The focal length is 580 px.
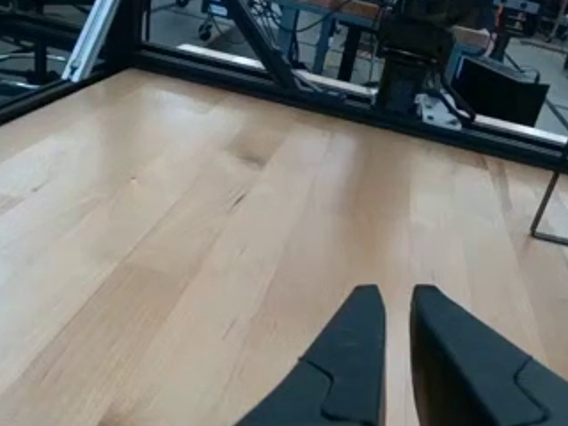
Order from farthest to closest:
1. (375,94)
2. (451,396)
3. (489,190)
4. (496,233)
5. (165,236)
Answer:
(375,94)
(489,190)
(496,233)
(165,236)
(451,396)

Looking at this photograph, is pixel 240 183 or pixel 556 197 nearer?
pixel 240 183

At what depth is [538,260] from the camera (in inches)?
19.05

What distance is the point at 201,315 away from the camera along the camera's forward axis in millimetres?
347

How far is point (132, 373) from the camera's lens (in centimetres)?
29.7

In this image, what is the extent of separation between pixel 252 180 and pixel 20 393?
0.293 meters

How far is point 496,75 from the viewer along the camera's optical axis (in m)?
2.910

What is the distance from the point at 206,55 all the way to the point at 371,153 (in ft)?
0.996

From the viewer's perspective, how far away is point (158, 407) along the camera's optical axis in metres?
0.279

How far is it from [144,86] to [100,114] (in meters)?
0.122

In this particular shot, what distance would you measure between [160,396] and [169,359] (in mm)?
27

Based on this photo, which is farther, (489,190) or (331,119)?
(331,119)

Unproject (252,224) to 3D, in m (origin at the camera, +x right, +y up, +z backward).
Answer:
(-0.023, -0.009, -0.454)

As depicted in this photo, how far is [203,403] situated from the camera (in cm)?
28.6

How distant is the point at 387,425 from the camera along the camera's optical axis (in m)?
0.291

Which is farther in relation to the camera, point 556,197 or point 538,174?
point 538,174

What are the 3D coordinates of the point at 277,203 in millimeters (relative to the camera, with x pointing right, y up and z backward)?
(-4, 8, -496)

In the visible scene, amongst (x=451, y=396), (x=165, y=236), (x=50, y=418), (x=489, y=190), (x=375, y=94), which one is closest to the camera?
(x=451, y=396)

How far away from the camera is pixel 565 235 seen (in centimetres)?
53.8

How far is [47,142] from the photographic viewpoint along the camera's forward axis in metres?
0.524

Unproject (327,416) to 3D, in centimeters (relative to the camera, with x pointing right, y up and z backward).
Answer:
(0.5, -2.1, -6.0)

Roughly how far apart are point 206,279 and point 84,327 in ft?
0.276

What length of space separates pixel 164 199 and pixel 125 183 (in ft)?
0.129
